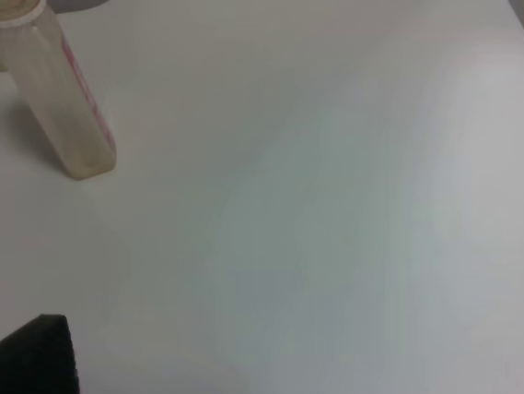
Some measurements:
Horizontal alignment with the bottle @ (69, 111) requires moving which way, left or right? left
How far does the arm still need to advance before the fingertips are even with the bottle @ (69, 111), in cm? 28.5 cm
